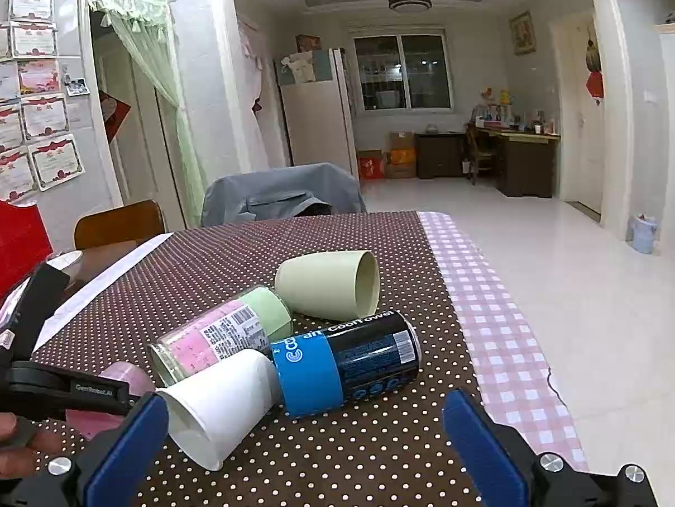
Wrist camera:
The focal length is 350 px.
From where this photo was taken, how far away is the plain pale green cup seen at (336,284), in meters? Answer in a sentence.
The estimated depth of the plain pale green cup seen at (336,284) from the camera is 0.351 meters.
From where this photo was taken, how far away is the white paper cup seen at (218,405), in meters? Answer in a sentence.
The estimated depth of the white paper cup seen at (218,405) from the camera is 0.225 meters.
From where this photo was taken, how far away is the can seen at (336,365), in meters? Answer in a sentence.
The estimated depth of the can seen at (336,365) from the camera is 0.248 meters.
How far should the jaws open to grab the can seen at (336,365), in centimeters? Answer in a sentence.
To grasp the can seen at (336,365), the gripper must open about 6.1 centimeters.
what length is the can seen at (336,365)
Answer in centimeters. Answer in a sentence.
In the real world, the longest dimension of the can seen at (336,365) is about 11.1 centimeters.
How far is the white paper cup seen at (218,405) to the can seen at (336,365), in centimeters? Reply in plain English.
Straight-line distance, the white paper cup seen at (218,405) to the can seen at (336,365): 8.9 centimeters.
